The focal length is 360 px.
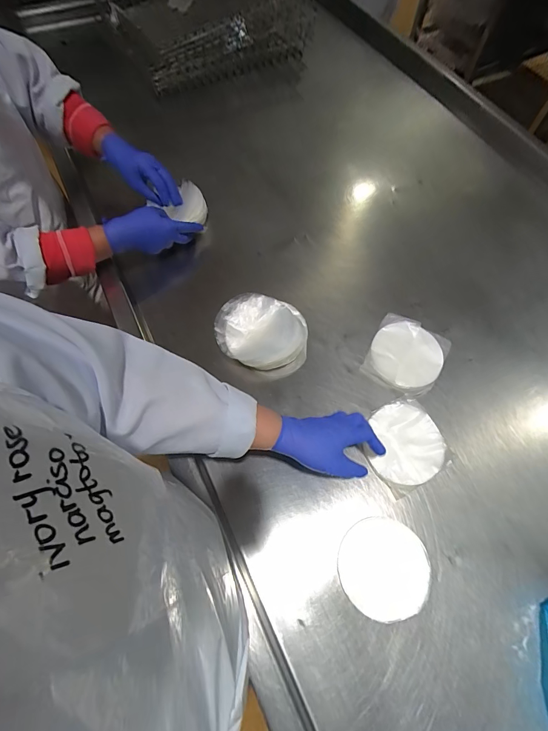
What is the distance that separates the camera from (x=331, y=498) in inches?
20.99

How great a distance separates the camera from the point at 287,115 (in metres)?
0.973

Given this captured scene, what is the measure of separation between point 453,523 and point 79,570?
0.515 meters

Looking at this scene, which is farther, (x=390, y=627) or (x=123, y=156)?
(x=123, y=156)

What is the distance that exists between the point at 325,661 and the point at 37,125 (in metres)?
1.041

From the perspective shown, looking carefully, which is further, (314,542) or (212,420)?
(314,542)

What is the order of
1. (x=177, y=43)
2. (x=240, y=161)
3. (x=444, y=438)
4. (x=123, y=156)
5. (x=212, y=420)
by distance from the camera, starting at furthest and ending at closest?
(x=177, y=43) > (x=240, y=161) > (x=123, y=156) > (x=444, y=438) > (x=212, y=420)

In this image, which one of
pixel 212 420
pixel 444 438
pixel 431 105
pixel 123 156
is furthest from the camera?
pixel 431 105

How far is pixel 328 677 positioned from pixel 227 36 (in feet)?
4.552

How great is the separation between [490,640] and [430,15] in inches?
113.58

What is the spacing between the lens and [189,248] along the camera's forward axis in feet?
2.401

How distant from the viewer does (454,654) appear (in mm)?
463

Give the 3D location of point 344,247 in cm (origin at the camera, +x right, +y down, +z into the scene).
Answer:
(15.4, -25.8, 77.9)

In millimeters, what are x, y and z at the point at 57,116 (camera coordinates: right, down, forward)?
(-418, -481, 690)

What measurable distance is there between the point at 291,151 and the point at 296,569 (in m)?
1.031

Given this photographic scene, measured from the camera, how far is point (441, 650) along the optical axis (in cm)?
46.3

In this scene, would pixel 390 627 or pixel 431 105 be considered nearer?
pixel 390 627

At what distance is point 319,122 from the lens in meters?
1.023

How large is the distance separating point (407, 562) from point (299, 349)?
351mm

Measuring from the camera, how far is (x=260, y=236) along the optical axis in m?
0.743

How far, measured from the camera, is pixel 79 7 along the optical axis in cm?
123.3

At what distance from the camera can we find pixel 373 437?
0.505m

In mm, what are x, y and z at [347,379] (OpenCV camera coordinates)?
(127, 24, 624)
